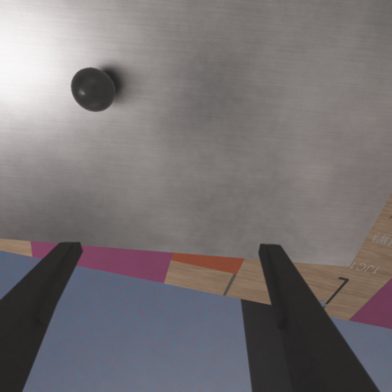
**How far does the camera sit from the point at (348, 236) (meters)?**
0.258 m

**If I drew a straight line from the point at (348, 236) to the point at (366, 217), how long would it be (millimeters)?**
25 mm

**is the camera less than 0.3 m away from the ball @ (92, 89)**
yep

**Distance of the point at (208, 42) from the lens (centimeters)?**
17.3 cm

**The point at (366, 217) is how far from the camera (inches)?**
9.6 in

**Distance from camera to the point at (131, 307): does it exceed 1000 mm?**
yep

